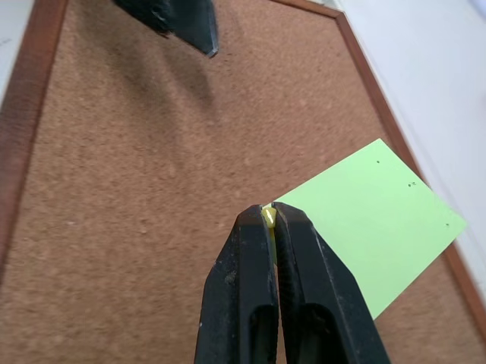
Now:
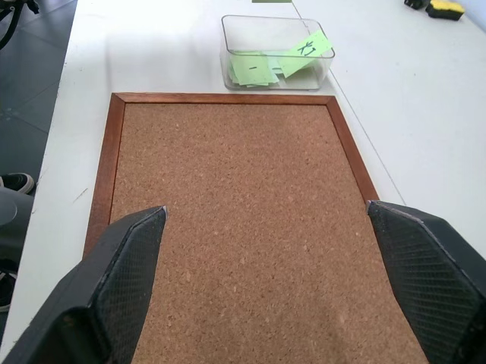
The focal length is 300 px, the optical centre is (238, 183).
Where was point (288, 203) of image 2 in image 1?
[300, 107]
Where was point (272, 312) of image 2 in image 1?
hidden
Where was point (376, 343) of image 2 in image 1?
hidden
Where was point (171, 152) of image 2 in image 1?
hidden
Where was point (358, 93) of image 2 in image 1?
[365, 18]
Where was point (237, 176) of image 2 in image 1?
[237, 65]
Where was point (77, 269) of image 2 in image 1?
on the gripper
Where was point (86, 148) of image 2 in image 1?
out of view
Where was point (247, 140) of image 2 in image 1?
[249, 30]
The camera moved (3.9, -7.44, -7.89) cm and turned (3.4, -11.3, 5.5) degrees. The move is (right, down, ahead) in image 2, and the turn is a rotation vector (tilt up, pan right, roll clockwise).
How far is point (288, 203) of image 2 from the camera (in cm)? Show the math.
In image 1: (300, 107)
Lens distortion: small
Corrected for the turn = (300, 107) rotated by (-3.4, 11.3, -5.5) degrees = (356, 113)
Shift in y = 113 - 203 = -90 px
Pixels from centre = 113 - 183 = -70 px
Depth = (focal length · move down - pixels from centre · move ahead) / shift = (300 · (-7.44) - (-70) · (-7.89)) / (-90) = (-2232 - 552.3) / (-90) = -2784.3 / (-90) = 30.9 cm
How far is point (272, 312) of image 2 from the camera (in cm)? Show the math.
In image 1: hidden, so can't triangulate
Depth by eye ≈ 24.6 cm
